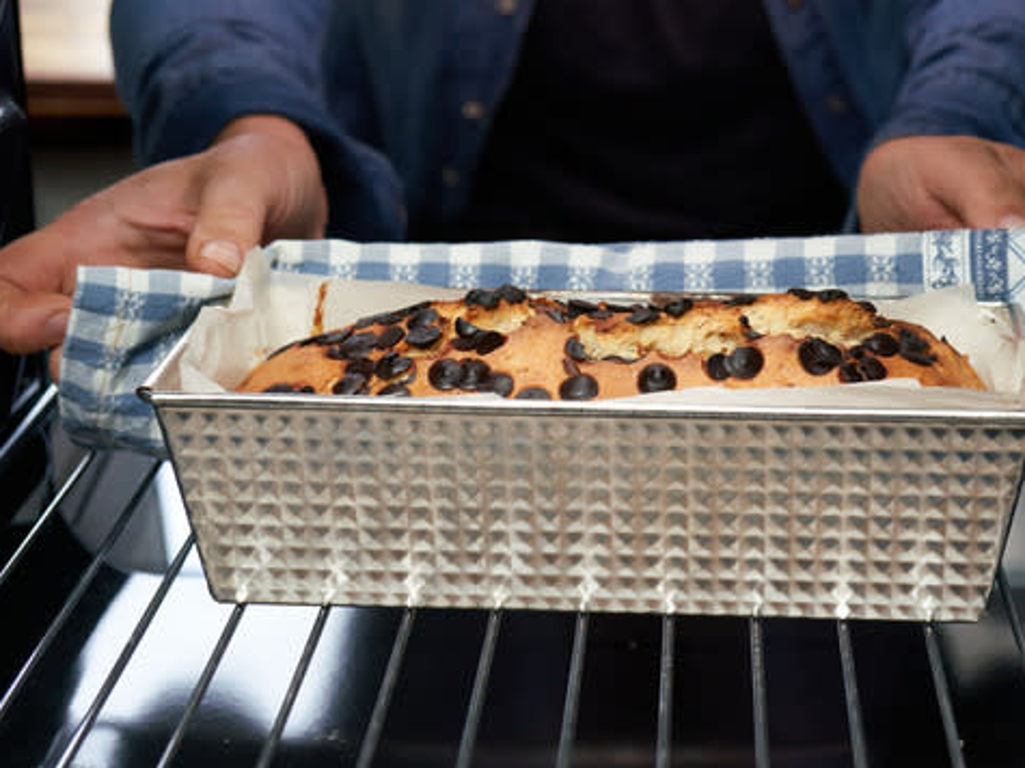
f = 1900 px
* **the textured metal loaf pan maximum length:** 9.8 inches
